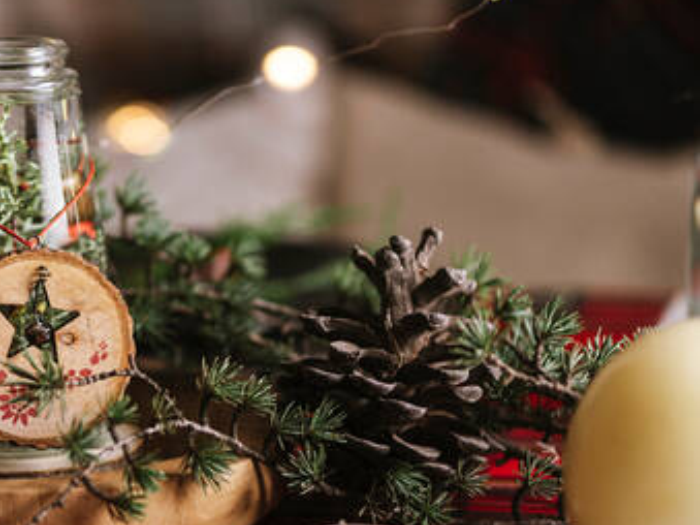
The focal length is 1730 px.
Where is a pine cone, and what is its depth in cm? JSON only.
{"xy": [399, 362], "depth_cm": 59.2}
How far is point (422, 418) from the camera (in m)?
0.596
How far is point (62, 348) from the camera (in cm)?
60.2
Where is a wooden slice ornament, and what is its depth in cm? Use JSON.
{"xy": [32, 340], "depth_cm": 60.0}
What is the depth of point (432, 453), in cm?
59.0
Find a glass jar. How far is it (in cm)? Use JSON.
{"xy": [5, 174], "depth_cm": 61.3}
